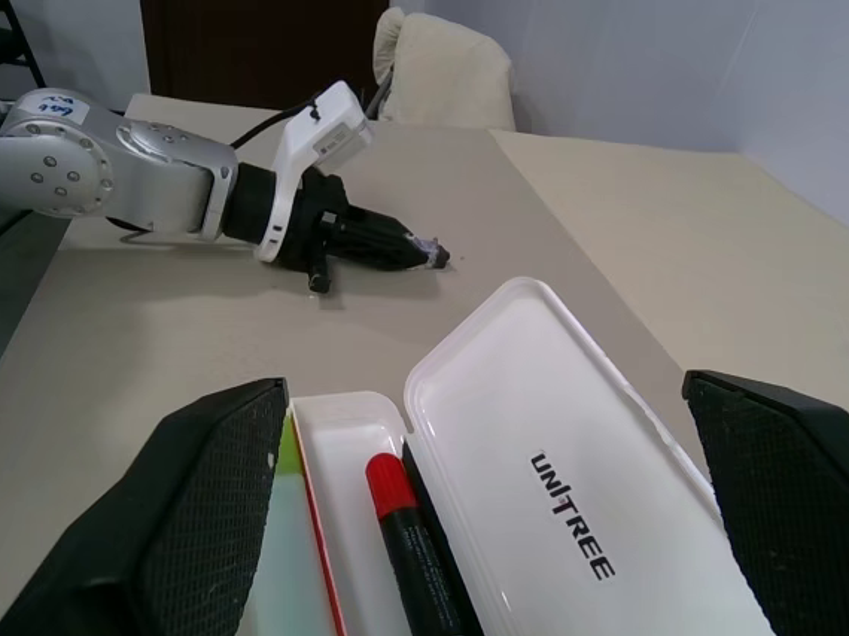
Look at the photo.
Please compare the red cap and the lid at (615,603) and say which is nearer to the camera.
lid

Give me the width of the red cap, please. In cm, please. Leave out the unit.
1.6

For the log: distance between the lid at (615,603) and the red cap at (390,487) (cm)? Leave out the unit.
9.7

